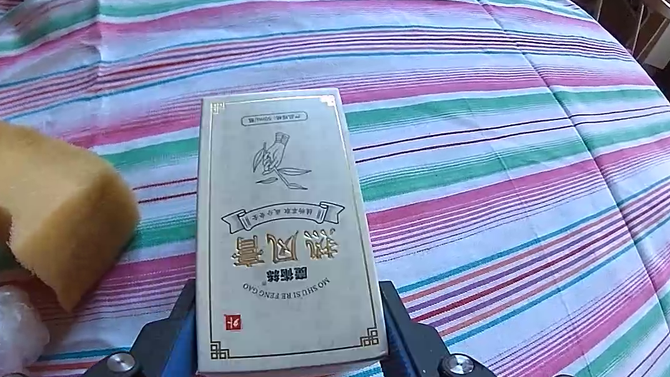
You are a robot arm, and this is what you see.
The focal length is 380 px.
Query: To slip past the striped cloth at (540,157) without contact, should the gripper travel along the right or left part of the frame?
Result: Left
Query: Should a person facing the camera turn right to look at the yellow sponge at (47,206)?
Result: Yes
